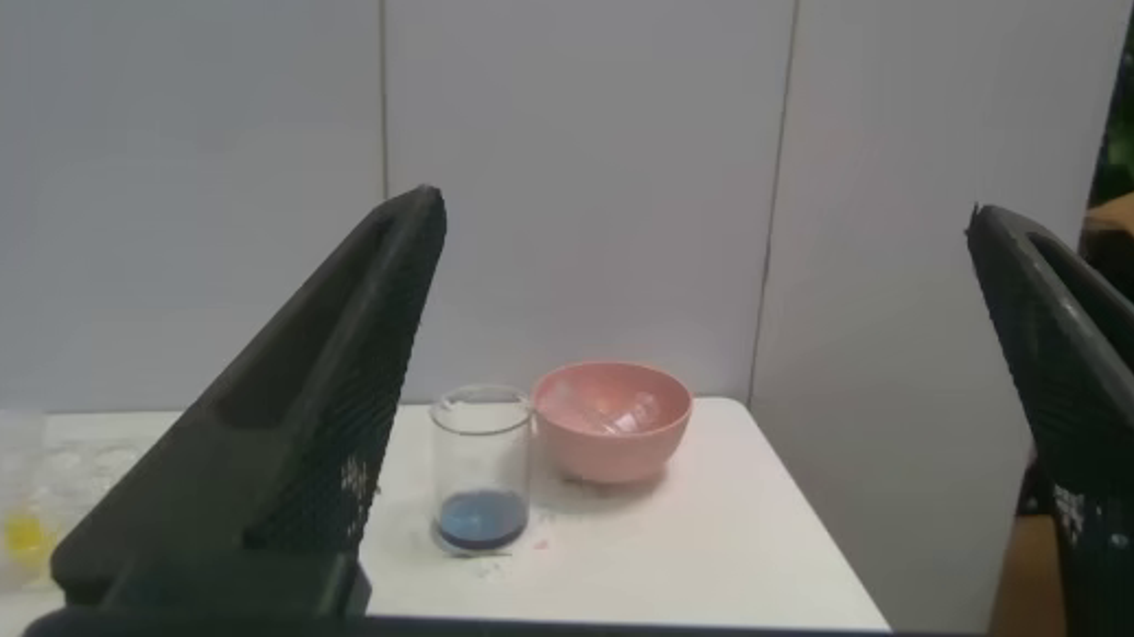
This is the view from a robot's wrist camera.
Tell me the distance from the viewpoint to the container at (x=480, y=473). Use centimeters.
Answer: 52.7
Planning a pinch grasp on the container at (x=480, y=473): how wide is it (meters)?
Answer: 0.070
